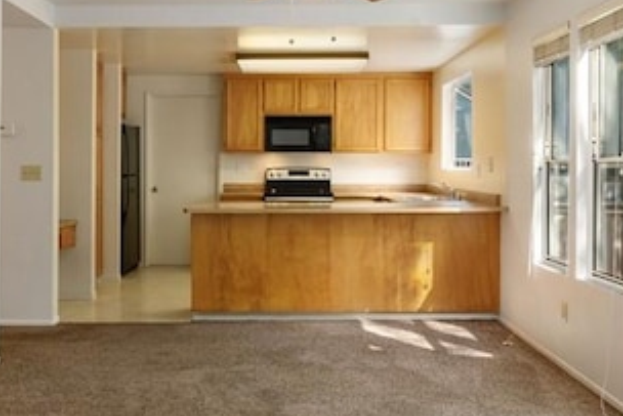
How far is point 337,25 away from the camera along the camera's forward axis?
5.25 meters

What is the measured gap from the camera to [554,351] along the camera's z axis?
175 inches

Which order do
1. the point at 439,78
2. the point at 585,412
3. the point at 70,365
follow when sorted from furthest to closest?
the point at 439,78
the point at 70,365
the point at 585,412

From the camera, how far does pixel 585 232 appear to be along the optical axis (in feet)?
13.4

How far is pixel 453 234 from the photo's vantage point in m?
5.61

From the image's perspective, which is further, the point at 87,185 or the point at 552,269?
the point at 87,185

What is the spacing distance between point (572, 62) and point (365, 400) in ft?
6.98

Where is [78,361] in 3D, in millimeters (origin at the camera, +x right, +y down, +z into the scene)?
(-1399, 918, 4365)

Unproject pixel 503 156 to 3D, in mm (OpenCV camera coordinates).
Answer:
(1394, -381, 5440)

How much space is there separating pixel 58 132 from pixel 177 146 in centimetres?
247

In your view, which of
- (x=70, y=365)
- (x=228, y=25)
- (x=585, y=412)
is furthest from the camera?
(x=228, y=25)

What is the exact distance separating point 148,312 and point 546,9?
369 centimetres

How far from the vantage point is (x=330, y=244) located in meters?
5.61

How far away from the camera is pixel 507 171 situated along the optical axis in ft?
17.7

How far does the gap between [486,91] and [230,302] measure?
102 inches

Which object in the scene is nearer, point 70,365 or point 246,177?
point 70,365

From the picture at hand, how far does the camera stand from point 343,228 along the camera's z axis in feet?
18.4

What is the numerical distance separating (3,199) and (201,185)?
3198 millimetres

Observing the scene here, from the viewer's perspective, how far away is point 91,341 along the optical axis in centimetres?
488

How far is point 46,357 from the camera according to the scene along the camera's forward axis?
4458mm

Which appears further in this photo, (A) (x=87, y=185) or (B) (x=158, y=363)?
(A) (x=87, y=185)

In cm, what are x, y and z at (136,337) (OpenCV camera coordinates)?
(-121, 89, 504)

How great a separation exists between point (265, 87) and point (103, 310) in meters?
3.05
